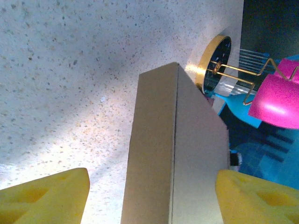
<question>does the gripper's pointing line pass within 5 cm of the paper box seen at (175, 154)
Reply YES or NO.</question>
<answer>YES</answer>
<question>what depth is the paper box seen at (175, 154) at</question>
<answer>13.2 cm</answer>
